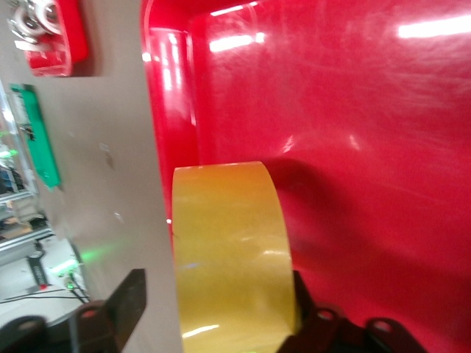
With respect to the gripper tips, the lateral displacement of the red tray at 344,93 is 0.064 metres to the right.
